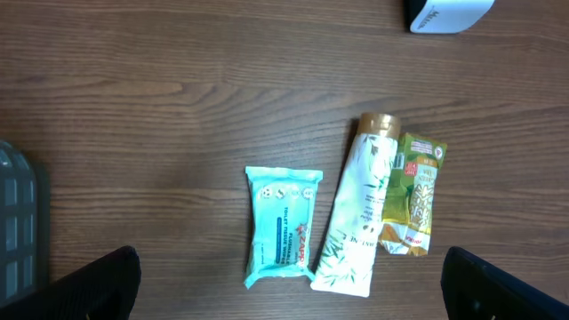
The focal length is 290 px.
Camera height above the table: 34.2 cm
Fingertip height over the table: 24.5 cm
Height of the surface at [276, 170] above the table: 1.6 cm
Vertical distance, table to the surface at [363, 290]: 1.6 cm
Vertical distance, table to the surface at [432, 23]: 2.2 cm
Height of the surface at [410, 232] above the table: 4.1 cm
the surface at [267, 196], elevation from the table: 2.4 cm
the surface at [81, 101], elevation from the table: 0.0 cm
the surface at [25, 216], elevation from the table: 6.1 cm
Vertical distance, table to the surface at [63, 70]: 0.0 cm
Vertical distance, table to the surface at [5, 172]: 8.7 cm
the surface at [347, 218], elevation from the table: 2.8 cm
